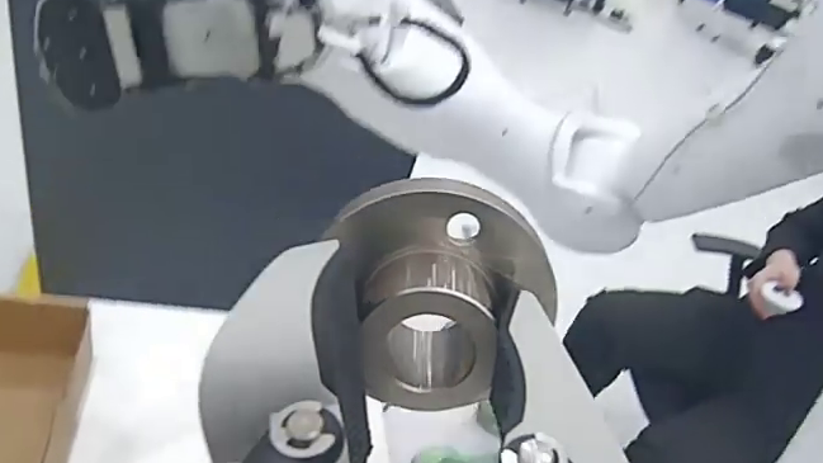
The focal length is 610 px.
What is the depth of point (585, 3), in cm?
577.8
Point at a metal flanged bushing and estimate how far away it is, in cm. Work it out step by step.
Location: (444, 256)
Edges: (423, 181), (476, 402)
Span in pixels = sqrt((476 - 423)^2 + (402 - 181)^2) = 227 px
Real span: about 5.1 cm
Distance from the camera = focal length * real span / span in pixels = 610 * 5.1 / 227 = 13.7 cm
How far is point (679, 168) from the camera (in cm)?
49.5
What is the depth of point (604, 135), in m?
0.576
